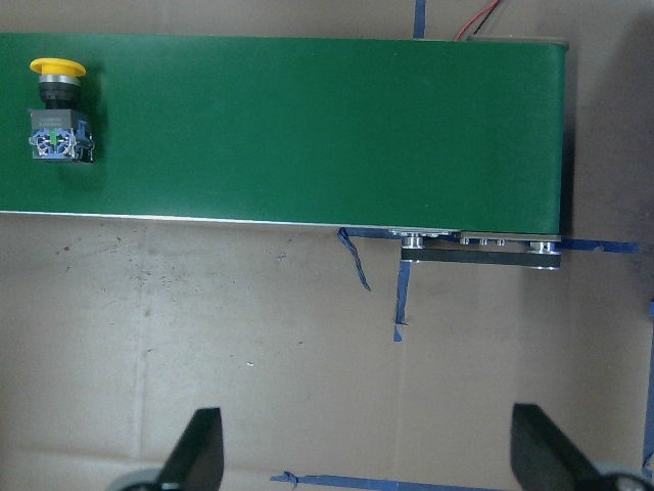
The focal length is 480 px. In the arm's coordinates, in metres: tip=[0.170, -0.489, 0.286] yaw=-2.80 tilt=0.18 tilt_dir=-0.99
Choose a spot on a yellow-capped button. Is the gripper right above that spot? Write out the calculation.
Yellow-capped button: pixel (42, 65)
Where the gripper would land: (356, 324)
Gap right in the image ≈ -0.241 m
Gap up in the image ≈ 0.217 m
Image right, in the arm's axes = (cos(yaw), sin(yaw)) = (cos(-2.80), sin(-2.80)) = (-0.942, -0.335)
Image up, in the arm's axes = (-sin(yaw), cos(yaw)) = (0.335, -0.942)
Move = gap right · image right + gap up · image up = -0.241 · (-0.942, -0.335) + 0.217 · (0.335, -0.942) = (0.300, -0.124) m
New position = tip + move = (0.170, -0.489) + (0.300, -0.124) = (0.470, -0.613) m
Distance to move = √(0.300² + (-0.124)²) = 0.325 m
Lined up (within 0.02 m)? 0.325 ≥ 0.02, so no
